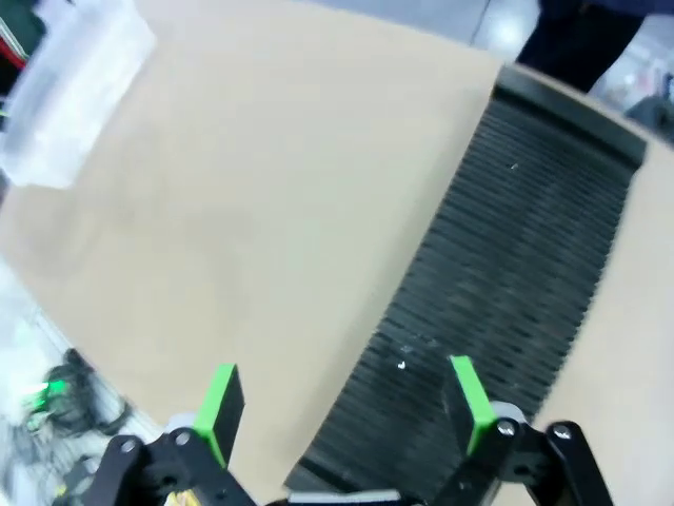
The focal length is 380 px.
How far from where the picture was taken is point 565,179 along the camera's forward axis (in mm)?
325

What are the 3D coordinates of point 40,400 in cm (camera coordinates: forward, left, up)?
(57.0, 61.1, -28.5)

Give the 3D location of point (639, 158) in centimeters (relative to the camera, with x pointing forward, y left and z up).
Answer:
(28.6, -30.5, 10.4)

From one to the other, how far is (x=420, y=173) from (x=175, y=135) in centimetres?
32.4

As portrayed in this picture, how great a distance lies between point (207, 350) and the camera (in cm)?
40.4

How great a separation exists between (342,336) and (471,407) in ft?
0.902

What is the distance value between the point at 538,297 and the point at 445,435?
0.506 feet

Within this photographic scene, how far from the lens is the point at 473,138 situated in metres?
0.350

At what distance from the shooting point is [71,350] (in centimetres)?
60.1

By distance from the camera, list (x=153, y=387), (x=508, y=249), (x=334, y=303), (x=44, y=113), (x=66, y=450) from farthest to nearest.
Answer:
(x=66, y=450), (x=44, y=113), (x=153, y=387), (x=334, y=303), (x=508, y=249)

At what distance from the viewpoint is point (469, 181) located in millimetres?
347

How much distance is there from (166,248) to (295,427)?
0.854 feet

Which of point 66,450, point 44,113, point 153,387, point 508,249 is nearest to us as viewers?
point 508,249

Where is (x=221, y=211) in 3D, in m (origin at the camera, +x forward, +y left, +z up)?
(0.424, 0.134, 0.058)

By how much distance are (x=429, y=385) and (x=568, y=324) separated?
0.474ft

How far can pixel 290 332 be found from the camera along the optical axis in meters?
0.384

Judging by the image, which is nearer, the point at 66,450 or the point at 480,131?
the point at 480,131

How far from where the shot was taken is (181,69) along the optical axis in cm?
48.0

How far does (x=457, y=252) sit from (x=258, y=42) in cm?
38.3

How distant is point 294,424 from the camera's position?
0.369 meters

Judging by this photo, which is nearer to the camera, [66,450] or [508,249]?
[508,249]

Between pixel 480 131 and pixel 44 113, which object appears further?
pixel 44 113

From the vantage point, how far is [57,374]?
1.955 ft
